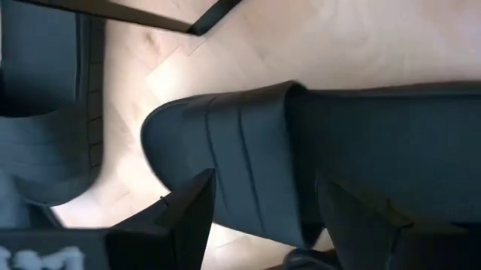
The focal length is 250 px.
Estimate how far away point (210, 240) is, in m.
0.237
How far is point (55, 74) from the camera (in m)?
0.216
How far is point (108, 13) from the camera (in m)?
0.114
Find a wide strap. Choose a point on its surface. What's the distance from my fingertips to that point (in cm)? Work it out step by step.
Where the fingertips would meet: at (265, 177), depth ≈ 10.9 cm
Wide strap: at (236, 132), depth ≈ 13.9 cm
Forward = object depth - fingertip depth = 13.9 - 10.9 = 3.0 cm
Right of the fingertips ≈ -1.3 cm
Down from the fingertips ≈ -2.1 cm
Distance = √(forward² + right² + down²) = √(3.0² + (-1.3)² + (-2.1)²) = 3.9 cm
